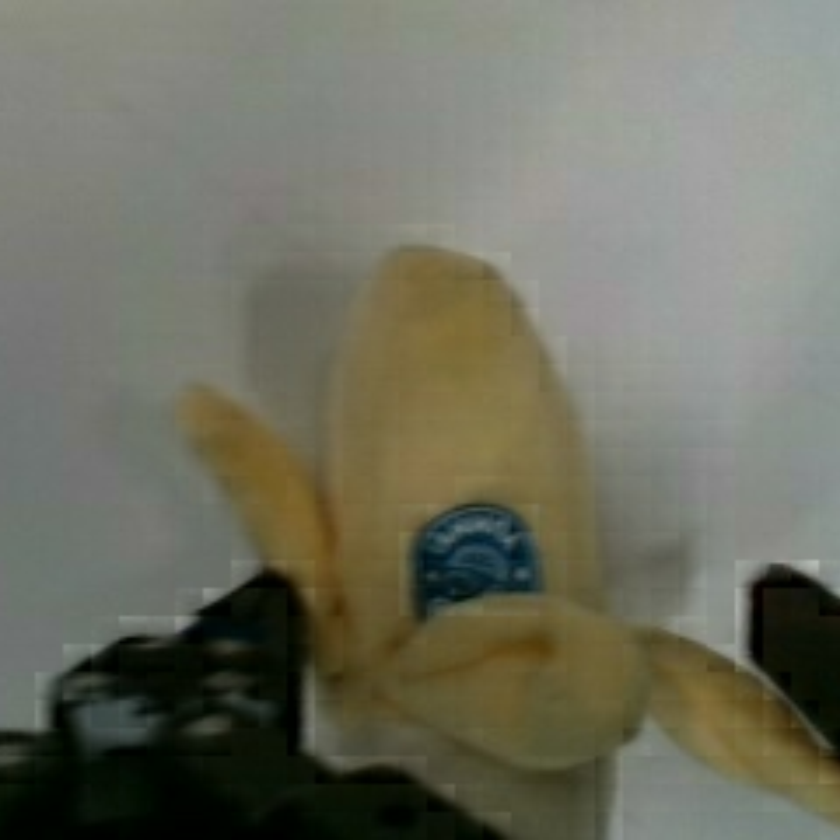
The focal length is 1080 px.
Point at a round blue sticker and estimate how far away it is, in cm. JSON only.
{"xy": [474, 554], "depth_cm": 15.5}
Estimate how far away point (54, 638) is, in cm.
16.7
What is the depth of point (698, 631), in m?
0.17
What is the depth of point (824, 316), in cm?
16.7
